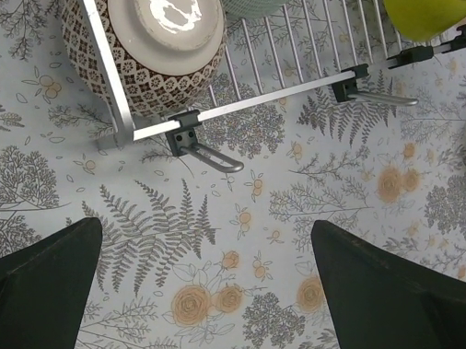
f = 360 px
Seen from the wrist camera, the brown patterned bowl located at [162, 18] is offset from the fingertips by 0.026 m to the left.
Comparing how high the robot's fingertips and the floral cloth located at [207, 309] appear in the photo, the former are higher.
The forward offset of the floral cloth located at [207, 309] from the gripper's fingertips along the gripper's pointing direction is 0.048 m.
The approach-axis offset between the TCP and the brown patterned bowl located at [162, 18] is 0.120 m.
